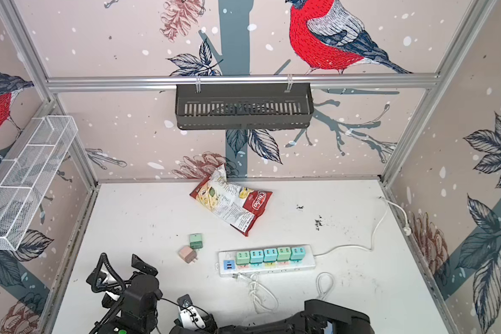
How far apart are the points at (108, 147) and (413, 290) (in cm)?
113.4
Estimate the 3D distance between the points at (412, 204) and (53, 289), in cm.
127.4
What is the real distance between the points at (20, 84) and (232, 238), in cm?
78.2
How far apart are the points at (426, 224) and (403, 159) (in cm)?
27.3
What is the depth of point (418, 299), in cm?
93.1
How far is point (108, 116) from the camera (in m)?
1.061
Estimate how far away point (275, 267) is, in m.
0.954
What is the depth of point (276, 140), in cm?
115.0
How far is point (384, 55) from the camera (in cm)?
91.0
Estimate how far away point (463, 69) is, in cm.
89.6
